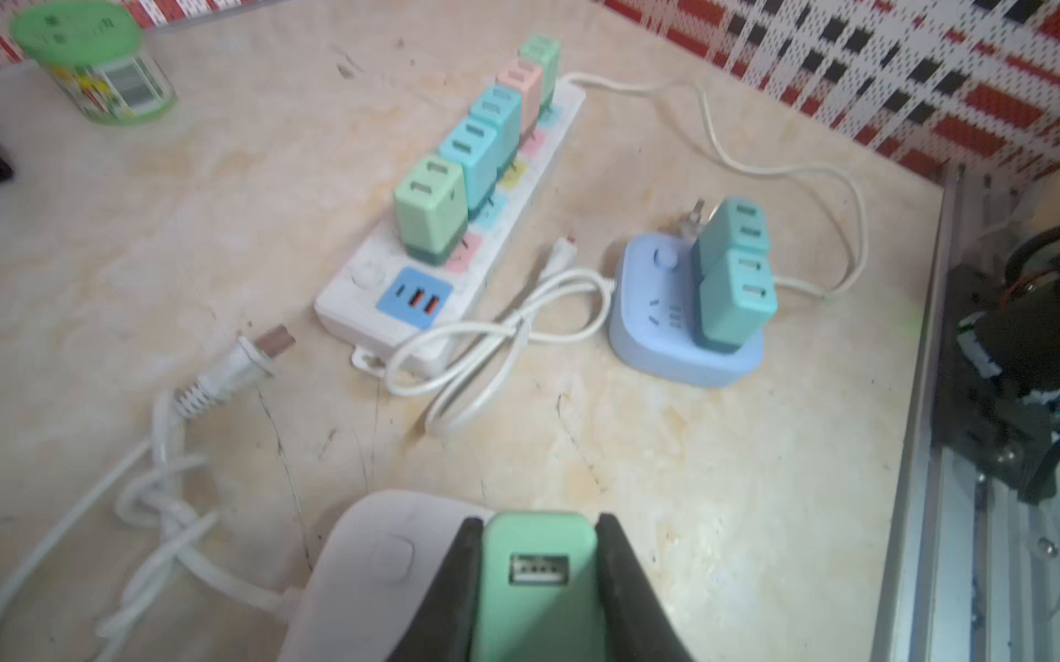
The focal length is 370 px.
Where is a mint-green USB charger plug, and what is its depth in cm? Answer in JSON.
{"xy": [539, 612], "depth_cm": 7.2}
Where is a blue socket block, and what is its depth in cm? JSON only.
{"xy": [414, 299], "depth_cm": 22.1}
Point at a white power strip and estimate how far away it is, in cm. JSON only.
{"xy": [351, 297], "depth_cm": 21.4}
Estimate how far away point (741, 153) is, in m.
0.402
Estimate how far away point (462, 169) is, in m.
0.220
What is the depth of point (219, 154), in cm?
29.2
